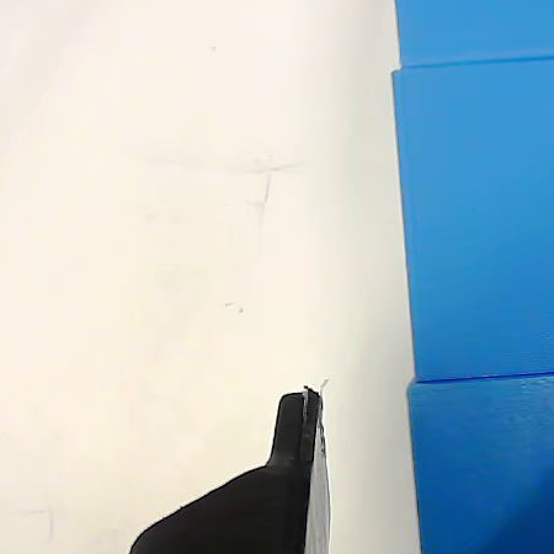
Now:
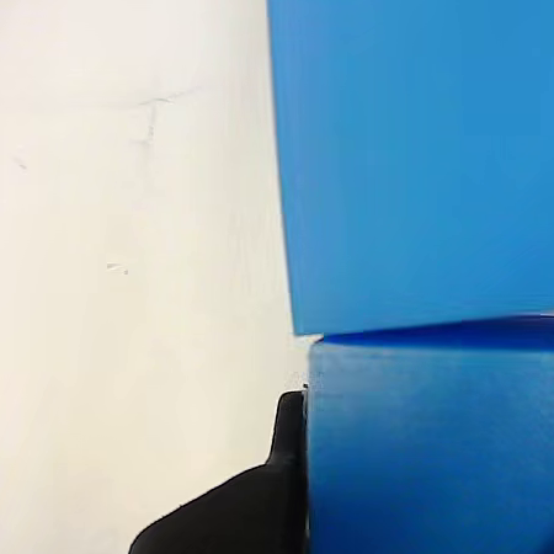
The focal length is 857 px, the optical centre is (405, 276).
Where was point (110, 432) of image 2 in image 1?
[217, 441]
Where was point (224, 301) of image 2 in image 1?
[324, 338]
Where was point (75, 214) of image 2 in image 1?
[197, 259]
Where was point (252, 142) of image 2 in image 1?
[354, 211]
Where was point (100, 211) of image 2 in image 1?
[219, 258]
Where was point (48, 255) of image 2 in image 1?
[170, 291]
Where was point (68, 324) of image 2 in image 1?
[185, 350]
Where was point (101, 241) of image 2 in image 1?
[219, 283]
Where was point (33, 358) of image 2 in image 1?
[151, 377]
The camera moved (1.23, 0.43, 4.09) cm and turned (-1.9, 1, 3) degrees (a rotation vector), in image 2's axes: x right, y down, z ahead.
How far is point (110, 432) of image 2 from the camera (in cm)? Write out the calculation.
In image 1: (217, 441)
Lens distortion: too large to triangulate
Estimated depth: about 16.1 cm
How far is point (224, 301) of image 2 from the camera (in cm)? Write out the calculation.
In image 1: (324, 338)
Lens distortion: small
Without the rotation = (324, 338) rotated by (1.9, -1, -3) degrees = (312, 314)
Disparity in x = 312 - 224 = 88 px
Pixels from centre = 312 - 405 = -93 px
Depth = (focal length * move right - pixels from centre * move ahead) / disparity = (857 * 1.23 - (-93) * 4.09) / 88 = (1054.11 - (-380.37)) / 88 = 1434.48 / 88 = 16.3 cm
